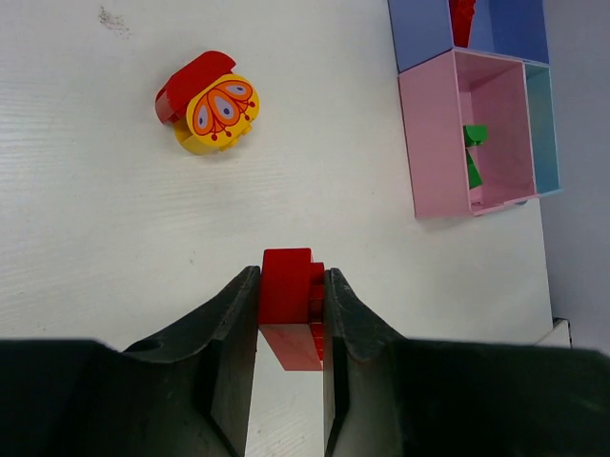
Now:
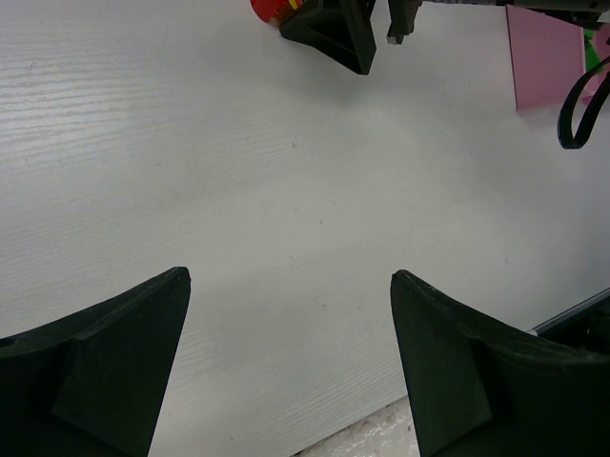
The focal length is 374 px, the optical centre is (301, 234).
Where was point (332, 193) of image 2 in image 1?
hidden
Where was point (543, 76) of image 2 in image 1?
[436, 191]
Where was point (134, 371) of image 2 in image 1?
on the gripper
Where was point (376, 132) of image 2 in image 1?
[282, 244]
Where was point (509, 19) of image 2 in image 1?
[407, 136]
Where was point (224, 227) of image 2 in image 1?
hidden
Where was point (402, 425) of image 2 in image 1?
out of view
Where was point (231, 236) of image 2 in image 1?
hidden
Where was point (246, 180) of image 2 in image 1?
[135, 304]
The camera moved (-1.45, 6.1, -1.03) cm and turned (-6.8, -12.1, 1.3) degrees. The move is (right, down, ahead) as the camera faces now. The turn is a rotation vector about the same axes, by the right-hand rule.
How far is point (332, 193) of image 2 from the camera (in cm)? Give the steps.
Same point in image 1: hidden, so can't triangulate
Estimated depth ≈ 32.0 cm
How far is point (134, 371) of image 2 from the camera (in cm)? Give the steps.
Same point in image 1: it moves with the camera, so can't triangulate
Estimated depth ≈ 10.2 cm
